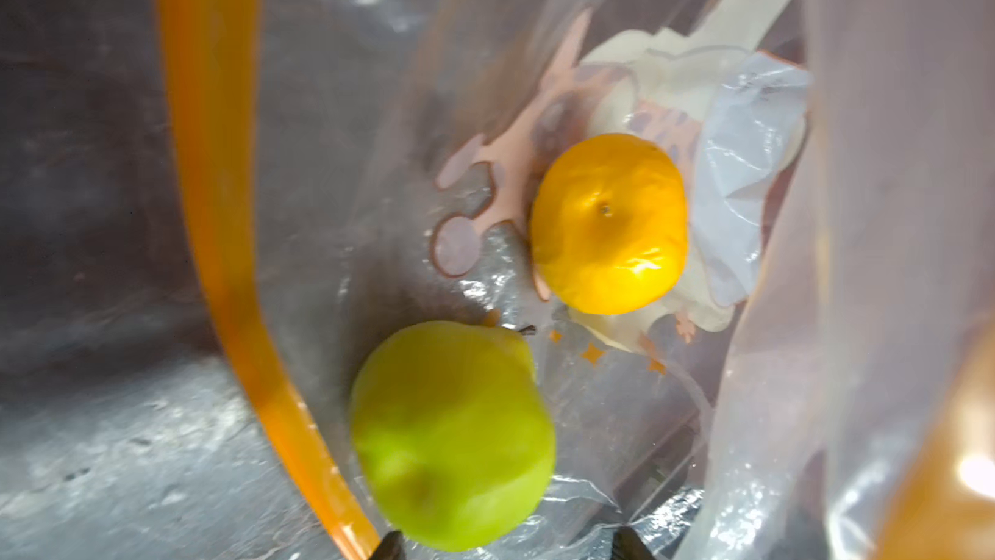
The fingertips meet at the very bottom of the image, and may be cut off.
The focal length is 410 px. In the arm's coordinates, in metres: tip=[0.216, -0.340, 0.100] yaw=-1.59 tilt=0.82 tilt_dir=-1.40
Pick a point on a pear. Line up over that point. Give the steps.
Pear: at (452, 434)
Going straight down, the gripper lands at: (389, 447)
Gap right in the image ≈ 0.014 m
Gap up in the image ≈ 0.005 m
Image right, in the arm's axes = (cos(yaw), sin(yaw)) = (cos(-1.59), sin(-1.59)) = (-0.019, -1.000)
Image up, in the arm's axes = (-sin(yaw), cos(yaw)) = (1.000, -0.019)
Move = gap right × image right + gap up × image up = 0.014 × (-0.019, -1.000) + 0.005 × (1.000, -0.019) = (0.005, -0.014) m
Target = tip + move = (0.216, -0.340) + (0.005, -0.014) = (0.221, -0.354) m
Length of the move = √(0.005² + (-0.014)²) = 0.015 m
Lined up before the move (within 0.02 m)? 0.015 < 0.02, so yes
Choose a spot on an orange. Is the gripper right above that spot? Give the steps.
Orange: at (610, 221)
Going straight down, the gripper lands at: (389, 447)
Gap right in the image ≈ 0.105 m
Gap up in the image ≈ 0.058 m
Image right, in the arm's axes = (cos(yaw), sin(yaw)) = (cos(-1.59), sin(-1.59)) = (-0.019, -1.000)
Image up, in the arm's axes = (-sin(yaw), cos(yaw)) = (1.000, -0.019)
Move = gap right × image right + gap up × image up = 0.105 × (-0.019, -1.000) + 0.058 × (1.000, -0.019) = (0.056, -0.106) m
Target = tip + move = (0.216, -0.340) + (0.056, -0.106) = (0.272, -0.446) m
Length of the move = √(0.056² + (-0.106)²) = 0.120 m
Lined up (within 0.02 m)? 0.120 ≥ 0.02, so no
